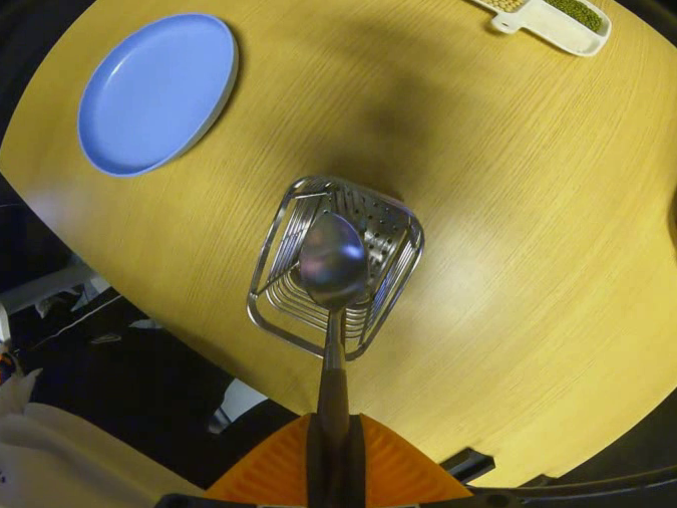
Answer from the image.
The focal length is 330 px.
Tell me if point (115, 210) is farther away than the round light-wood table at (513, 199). yes
